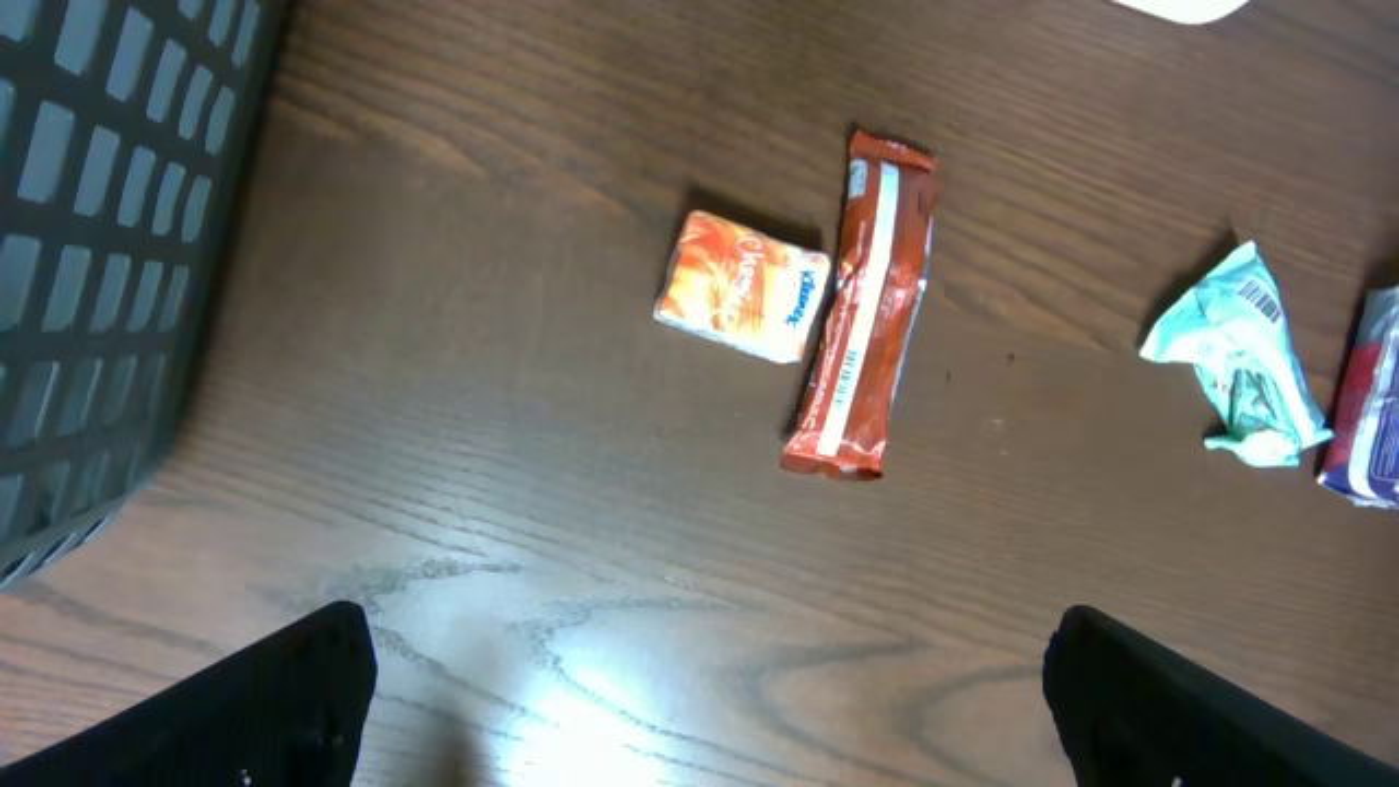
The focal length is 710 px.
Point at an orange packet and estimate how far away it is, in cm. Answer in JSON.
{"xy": [838, 444], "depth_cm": 34.9}
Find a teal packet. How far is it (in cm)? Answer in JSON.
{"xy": [1220, 331], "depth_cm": 38.2}
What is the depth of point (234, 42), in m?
0.289
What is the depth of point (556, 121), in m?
0.347
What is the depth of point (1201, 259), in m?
0.399
